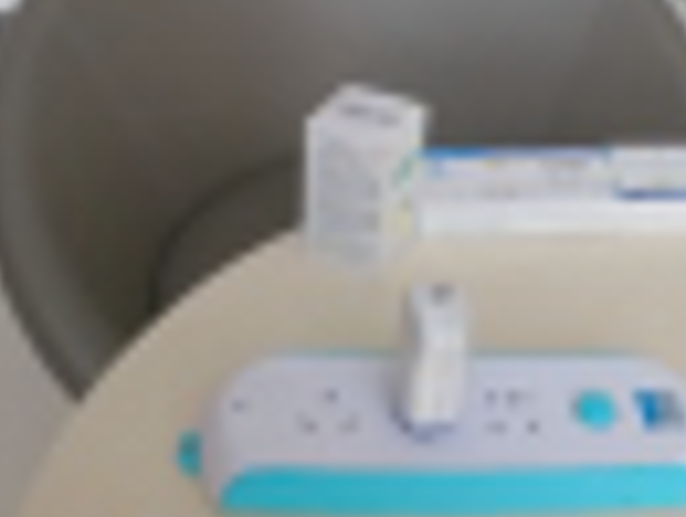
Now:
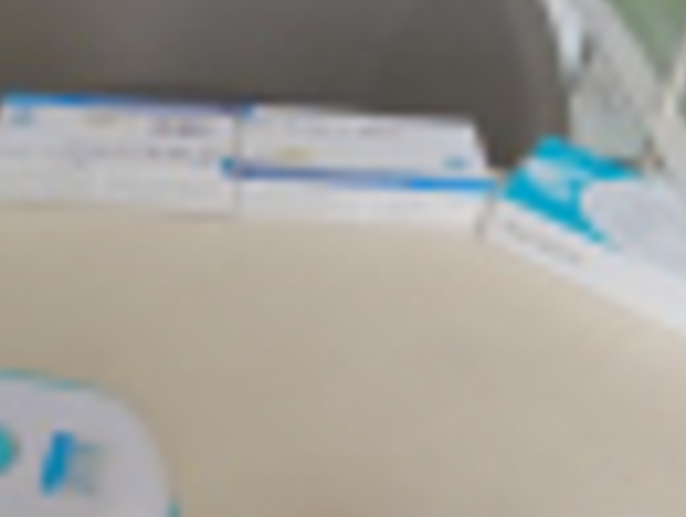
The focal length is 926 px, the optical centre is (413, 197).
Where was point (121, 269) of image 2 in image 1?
[564, 278]
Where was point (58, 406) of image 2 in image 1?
[618, 369]
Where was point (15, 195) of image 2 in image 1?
[449, 231]
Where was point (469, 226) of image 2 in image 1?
out of view
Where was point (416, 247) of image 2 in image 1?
out of view
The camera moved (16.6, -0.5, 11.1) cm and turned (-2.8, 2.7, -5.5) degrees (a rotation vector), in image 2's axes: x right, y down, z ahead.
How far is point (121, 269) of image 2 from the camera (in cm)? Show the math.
Match in image 1: (564, 278)
Lens distortion: too large to triangulate
Estimated depth ~ 35.1 cm
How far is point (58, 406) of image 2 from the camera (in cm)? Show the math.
Match in image 1: (618, 369)
Lens distortion: too large to triangulate
Estimated depth ~ 25.8 cm
